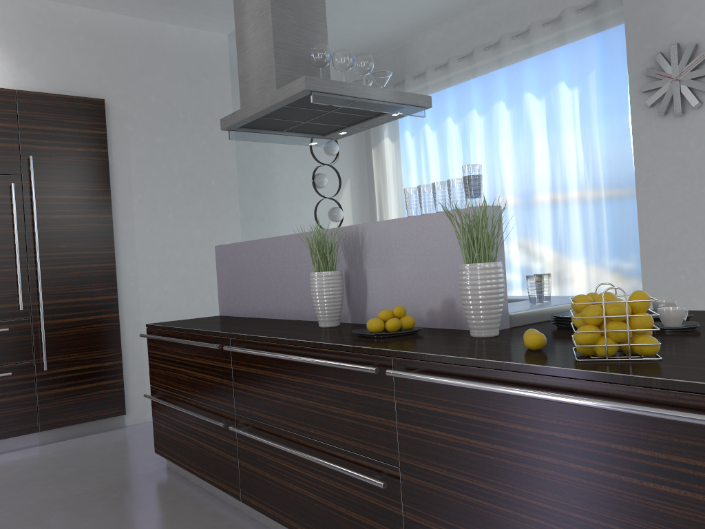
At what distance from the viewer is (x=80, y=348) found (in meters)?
4.45

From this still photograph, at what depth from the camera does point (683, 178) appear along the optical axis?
4366 millimetres

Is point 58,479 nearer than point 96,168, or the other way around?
point 58,479

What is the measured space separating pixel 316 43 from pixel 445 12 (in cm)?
292

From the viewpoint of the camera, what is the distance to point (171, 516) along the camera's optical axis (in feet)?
9.39

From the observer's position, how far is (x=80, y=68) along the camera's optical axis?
15.1ft

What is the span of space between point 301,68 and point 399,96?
1.90ft

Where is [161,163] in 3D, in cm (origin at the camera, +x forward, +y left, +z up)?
(494, 155, 82)

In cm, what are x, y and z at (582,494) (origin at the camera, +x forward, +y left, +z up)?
(138, -52, -52)

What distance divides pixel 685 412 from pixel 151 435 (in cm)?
392

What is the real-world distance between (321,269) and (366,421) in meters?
0.86

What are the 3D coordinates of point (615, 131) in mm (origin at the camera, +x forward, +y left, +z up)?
(4799, -2064, 1047)

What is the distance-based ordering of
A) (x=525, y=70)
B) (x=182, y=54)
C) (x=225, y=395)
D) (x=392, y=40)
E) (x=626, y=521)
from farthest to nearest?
(x=392, y=40), (x=525, y=70), (x=182, y=54), (x=225, y=395), (x=626, y=521)

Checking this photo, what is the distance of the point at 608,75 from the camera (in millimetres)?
4803

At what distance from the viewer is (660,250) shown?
452 cm

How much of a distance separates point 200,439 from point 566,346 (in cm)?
204

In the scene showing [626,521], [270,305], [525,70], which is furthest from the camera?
[525,70]

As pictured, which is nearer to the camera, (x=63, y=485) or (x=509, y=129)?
(x=63, y=485)

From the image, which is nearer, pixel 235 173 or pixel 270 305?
pixel 270 305

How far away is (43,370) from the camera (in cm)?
430

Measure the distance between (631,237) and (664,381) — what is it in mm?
3889

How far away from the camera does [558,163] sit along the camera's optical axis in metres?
5.24

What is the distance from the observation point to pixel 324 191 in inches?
275
